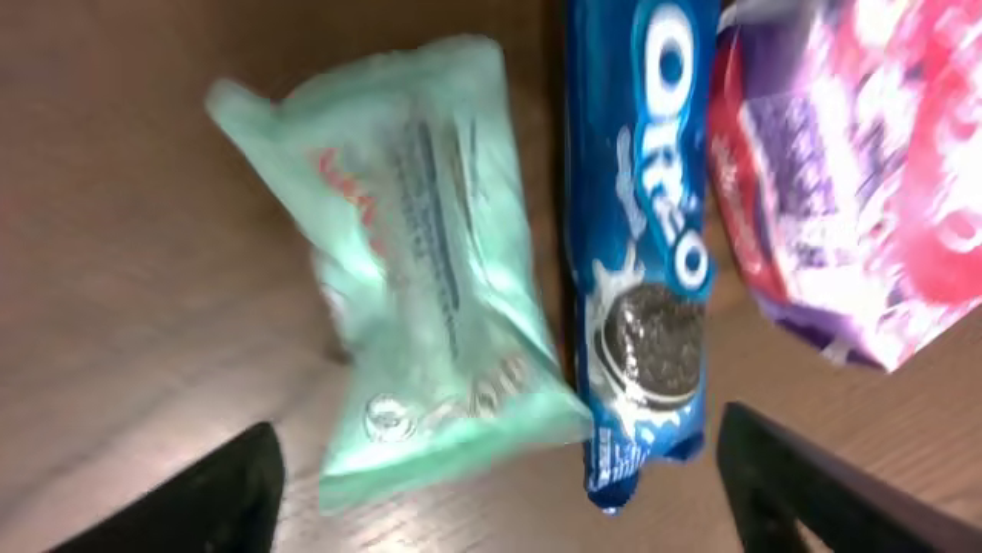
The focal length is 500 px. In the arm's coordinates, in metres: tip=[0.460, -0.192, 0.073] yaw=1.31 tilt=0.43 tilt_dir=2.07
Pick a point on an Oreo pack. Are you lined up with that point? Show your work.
Oreo pack: pixel (645, 231)
Going straight down, the gripper lands at: (434, 378)
Gap right in the image ≈ 0.063 m
Gap up in the image ≈ 0.040 m
Image right, in the arm's axes = (cos(yaw), sin(yaw)) = (cos(1.31), sin(1.31)) = (0.258, 0.966)
Image up, in the arm's axes = (-sin(yaw), cos(yaw)) = (-0.966, 0.258)
Move = gap right * image right + gap up * image up = 0.063 * (0.258, 0.966) + 0.040 * (-0.966, 0.258) = (-0.022, 0.071) m
New position = tip + move = (0.460, -0.192) + (-0.022, 0.071) = (0.438, -0.121) m
Distance to move = sqrt((-0.022)^2 + 0.071^2) = 0.074 m
Lined up (within 0.02 m)? 0.074 >= 0.02, so no
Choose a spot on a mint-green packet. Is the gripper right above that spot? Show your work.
Mint-green packet: pixel (415, 277)
Going straight down, the gripper lands at: (434, 378)
Gap right in the image ≈ -0.006 m
Gap up in the image ≈ 0.029 m
Image right, in the arm's axes = (cos(yaw), sin(yaw)) = (cos(1.31), sin(1.31)) = (0.258, 0.966)
Image up, in the arm's axes = (-sin(yaw), cos(yaw)) = (-0.966, 0.258)
Move = gap right * image right + gap up * image up = -0.006 * (0.258, 0.966) + 0.029 * (-0.966, 0.258) = (-0.030, 0.002) m
New position = tip + move = (0.460, -0.192) + (-0.030, 0.002) = (0.430, -0.190) m
Distance to move = sqrt((-0.030)^2 + 0.002^2) = 0.030 m
Lined up (within 0.02 m)? 0.030 >= 0.02, so no
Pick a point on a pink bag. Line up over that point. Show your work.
Pink bag: pixel (861, 169)
Going straight down, the gripper lands at: (434, 378)
Gap right in the image ≈ 0.119 m
Gap up in the image ≈ 0.058 m
Image right, in the arm's axes = (cos(yaw), sin(yaw)) = (cos(1.31), sin(1.31)) = (0.258, 0.966)
Image up, in the arm's axes = (-sin(yaw), cos(yaw)) = (-0.966, 0.258)
Move = gap right * image right + gap up * image up = 0.119 * (0.258, 0.966) + 0.058 * (-0.966, 0.258) = (-0.025, 0.130) m
New position = tip + move = (0.460, -0.192) + (-0.025, 0.130) = (0.435, -0.062) m
Distance to move = sqrt((-0.025)^2 + 0.130^2) = 0.132 m
Lined up to begin with (within 0.02 m)? 0.132 >= 0.02, so no
